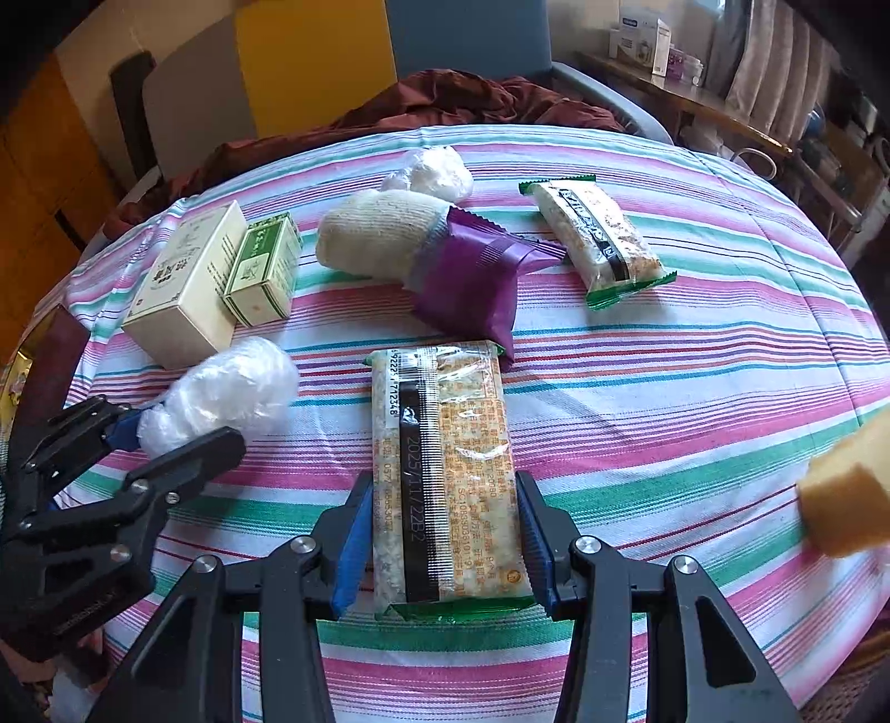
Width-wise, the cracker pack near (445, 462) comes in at 5cm.
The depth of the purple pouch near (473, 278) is 13cm.
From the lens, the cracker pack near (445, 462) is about 11cm away.
